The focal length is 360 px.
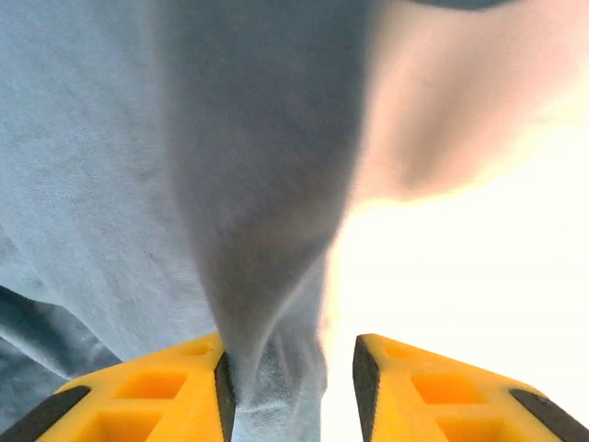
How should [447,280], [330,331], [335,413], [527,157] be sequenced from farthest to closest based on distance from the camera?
[335,413], [330,331], [447,280], [527,157]

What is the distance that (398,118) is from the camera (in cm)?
9.6

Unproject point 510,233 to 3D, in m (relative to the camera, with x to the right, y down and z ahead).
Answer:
(0.062, 0.004, 0.101)

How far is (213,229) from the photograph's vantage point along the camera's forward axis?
118mm

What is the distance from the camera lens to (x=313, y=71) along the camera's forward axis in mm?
92

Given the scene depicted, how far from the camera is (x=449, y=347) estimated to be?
13.3cm

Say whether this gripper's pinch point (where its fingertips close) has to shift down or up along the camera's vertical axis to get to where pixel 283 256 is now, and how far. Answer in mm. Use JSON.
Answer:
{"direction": "up", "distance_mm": 22}

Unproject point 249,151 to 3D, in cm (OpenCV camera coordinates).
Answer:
(-1.3, -2.0, 10.6)

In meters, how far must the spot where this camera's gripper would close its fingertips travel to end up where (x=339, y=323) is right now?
0.056

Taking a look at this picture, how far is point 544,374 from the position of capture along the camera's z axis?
124mm

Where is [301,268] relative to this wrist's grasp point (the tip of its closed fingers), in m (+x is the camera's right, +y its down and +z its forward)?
(0.001, -0.018, 0.026)

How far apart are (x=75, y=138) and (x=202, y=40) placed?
6.6 cm

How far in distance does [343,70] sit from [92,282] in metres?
0.134

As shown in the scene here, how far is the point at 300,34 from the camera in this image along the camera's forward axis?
8.9 centimetres

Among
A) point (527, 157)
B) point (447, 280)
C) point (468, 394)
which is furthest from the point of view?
point (447, 280)

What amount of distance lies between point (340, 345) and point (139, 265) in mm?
89

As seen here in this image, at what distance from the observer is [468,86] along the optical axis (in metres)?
0.086

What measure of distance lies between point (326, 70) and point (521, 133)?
0.164 feet

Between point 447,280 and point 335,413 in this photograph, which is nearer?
point 447,280

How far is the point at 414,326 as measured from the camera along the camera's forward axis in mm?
133

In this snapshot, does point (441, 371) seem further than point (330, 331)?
No

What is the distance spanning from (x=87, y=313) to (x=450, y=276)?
0.155 metres

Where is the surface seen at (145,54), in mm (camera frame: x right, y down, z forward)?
(-43, -48, 104)

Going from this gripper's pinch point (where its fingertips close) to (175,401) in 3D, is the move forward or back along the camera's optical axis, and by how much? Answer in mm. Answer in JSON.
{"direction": "back", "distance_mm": 35}

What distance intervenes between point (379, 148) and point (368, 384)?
0.061 meters

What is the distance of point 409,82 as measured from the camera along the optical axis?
90 mm

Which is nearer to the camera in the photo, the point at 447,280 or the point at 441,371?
the point at 441,371
